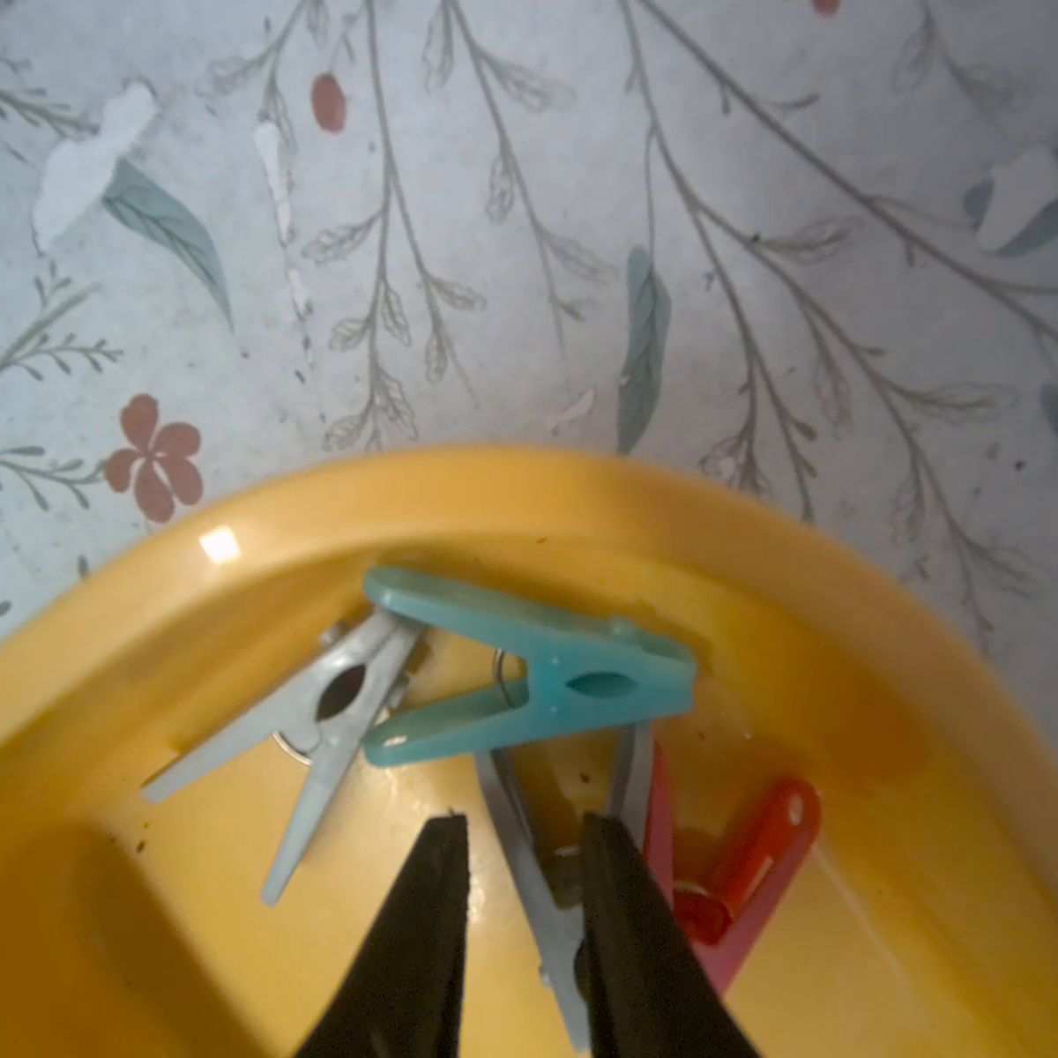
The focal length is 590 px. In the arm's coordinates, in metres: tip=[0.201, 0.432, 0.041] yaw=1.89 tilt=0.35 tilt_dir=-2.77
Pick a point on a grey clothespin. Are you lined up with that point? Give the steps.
Grey clothespin: at (547, 917)
Where the gripper would land: (526, 833)
Gap right in the picture ~ 0.004 m
Gap up in the picture ~ -0.013 m
Picture right, in the arm's axes = (cos(yaw), sin(yaw)) = (cos(1.89), sin(1.89)) = (-0.314, 0.949)
Picture up, in the arm's axes = (-sin(yaw), cos(yaw)) = (-0.949, -0.314)
Move = gap right * picture right + gap up * picture up = 0.004 * (-0.314, 0.949) + (-0.013) * (-0.949, -0.314) = (0.011, 0.008) m
New position = tip + move = (0.201, 0.432) + (0.011, 0.008) = (0.212, 0.440) m
Length of the move = sqrt(0.011**2 + 0.008**2) = 0.014 m
Lined up (within 0.02 m)? 0.014 < 0.02, so yes
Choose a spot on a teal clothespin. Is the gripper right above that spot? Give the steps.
Teal clothespin: at (545, 683)
Where the gripper would land: (526, 833)
Gap right in the picture ~ 0.003 m
Gap up in the picture ~ 0.025 m
Picture right, in the arm's axes = (cos(yaw), sin(yaw)) = (cos(1.89), sin(1.89)) = (-0.314, 0.949)
Picture up, in the arm's axes = (-sin(yaw), cos(yaw)) = (-0.949, -0.314)
Move = gap right * picture right + gap up * picture up = 0.003 * (-0.314, 0.949) + 0.025 * (-0.949, -0.314) = (-0.025, -0.005) m
New position = tip + move = (0.201, 0.432) + (-0.025, -0.005) = (0.176, 0.427) m
Length of the move = sqrt((-0.025)**2 + (-0.005)**2) = 0.025 m
Lined up (within 0.02 m)? 0.025 >= 0.02, so no
